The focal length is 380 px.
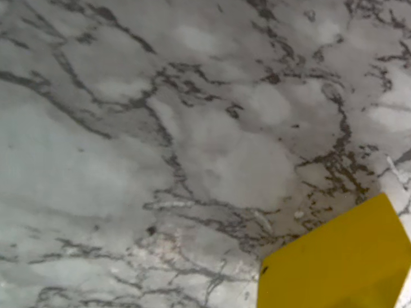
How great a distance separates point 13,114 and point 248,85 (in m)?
0.05

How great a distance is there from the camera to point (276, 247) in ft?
0.36

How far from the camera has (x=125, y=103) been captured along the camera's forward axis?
10.3cm

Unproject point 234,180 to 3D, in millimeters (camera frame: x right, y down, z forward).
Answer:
(9, 7, 105)

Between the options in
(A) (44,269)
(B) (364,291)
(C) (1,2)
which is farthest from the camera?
(A) (44,269)

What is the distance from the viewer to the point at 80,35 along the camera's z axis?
9.9cm

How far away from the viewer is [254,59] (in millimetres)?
93

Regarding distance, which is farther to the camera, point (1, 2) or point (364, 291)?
point (1, 2)

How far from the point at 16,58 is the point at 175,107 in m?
0.04

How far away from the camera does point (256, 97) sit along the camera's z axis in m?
0.10

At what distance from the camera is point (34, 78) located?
0.344 feet

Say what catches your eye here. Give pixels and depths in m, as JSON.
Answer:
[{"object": "yellow wedge", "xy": [327, 300], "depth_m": 0.083}]

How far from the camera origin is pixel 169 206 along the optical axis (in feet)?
0.36

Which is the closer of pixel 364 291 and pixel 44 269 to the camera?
pixel 364 291

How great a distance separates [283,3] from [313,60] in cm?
1.4

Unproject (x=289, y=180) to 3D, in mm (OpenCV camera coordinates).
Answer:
(23, 7, 103)

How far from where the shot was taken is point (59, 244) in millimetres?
120

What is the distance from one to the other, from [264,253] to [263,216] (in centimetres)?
1.1
